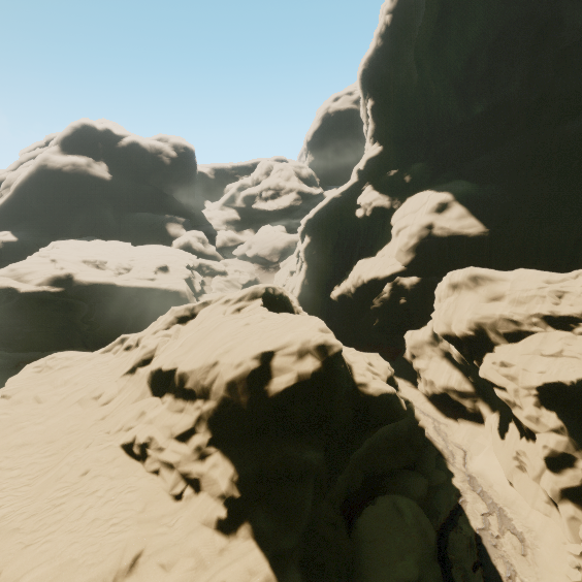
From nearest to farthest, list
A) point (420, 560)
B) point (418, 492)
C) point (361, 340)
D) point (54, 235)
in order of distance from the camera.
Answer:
point (420, 560)
point (418, 492)
point (361, 340)
point (54, 235)

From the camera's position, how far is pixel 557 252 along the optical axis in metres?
28.1

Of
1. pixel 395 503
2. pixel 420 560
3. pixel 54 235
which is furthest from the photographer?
pixel 54 235

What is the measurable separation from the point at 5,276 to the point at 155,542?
43.7 metres

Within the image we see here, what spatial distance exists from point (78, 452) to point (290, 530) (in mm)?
8679

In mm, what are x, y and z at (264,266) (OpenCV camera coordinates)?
(-6309, -5632, 77996)

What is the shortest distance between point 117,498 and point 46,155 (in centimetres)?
8354

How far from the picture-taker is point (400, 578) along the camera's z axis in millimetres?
12179

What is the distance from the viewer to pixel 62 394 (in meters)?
16.9

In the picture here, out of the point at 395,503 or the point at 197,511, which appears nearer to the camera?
the point at 197,511

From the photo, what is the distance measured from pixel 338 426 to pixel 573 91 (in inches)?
1650

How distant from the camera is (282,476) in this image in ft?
34.7

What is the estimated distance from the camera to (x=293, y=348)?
1148 centimetres

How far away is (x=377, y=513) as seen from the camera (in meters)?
14.9

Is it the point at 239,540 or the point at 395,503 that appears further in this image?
the point at 395,503

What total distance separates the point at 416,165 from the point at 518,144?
952 centimetres

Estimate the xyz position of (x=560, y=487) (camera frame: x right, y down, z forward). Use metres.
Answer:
(12.30, 8.99, 15.17)

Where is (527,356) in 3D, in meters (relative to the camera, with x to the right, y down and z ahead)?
(13.13, 3.66, 18.55)

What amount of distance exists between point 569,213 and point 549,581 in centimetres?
2753

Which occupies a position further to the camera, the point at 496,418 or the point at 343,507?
the point at 496,418

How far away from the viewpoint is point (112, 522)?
31.8 feet

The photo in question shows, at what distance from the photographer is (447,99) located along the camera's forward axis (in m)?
38.6

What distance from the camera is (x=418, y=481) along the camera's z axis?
59.8 feet
